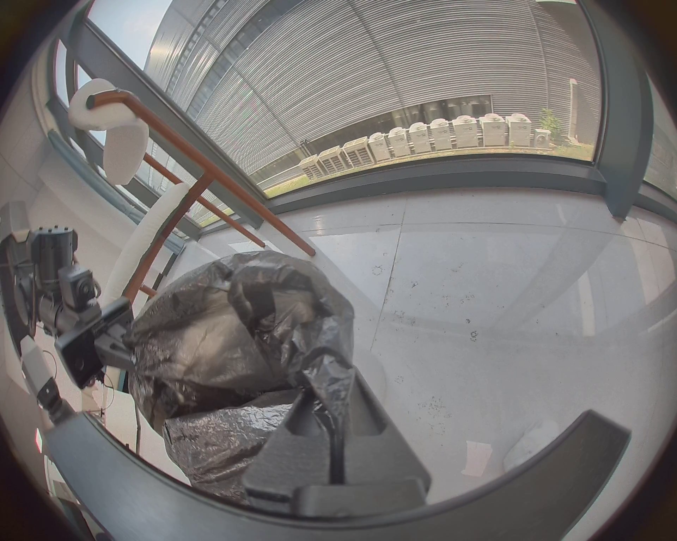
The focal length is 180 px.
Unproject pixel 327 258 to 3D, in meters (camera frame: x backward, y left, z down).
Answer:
(-0.564, 0.030, -0.040)

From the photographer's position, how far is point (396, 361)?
0.333 metres

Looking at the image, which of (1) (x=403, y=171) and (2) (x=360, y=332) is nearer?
(2) (x=360, y=332)

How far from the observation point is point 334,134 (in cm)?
53.5

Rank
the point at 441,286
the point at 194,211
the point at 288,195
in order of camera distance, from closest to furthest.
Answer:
the point at 441,286, the point at 288,195, the point at 194,211

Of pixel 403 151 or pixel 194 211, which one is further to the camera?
pixel 194 211

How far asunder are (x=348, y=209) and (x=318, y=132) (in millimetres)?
300

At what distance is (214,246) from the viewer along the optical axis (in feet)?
4.064

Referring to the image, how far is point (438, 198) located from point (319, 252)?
16.00 inches

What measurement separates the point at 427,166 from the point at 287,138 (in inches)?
20.41

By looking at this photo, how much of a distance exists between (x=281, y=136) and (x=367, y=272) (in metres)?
0.611

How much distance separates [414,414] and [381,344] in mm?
154

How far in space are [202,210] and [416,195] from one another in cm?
177.8

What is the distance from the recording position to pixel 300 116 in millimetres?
498

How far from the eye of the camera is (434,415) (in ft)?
0.820

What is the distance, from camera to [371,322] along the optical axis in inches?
15.75

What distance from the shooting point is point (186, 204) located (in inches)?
13.59

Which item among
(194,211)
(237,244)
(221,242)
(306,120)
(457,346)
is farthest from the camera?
(194,211)

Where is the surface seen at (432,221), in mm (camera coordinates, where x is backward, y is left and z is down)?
(-445, -254, -135)

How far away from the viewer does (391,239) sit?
1.581 feet

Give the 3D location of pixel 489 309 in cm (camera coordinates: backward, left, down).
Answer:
(-28.6, -29.4, 7.3)

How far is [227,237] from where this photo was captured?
3.784ft

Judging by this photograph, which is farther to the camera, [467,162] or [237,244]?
[237,244]
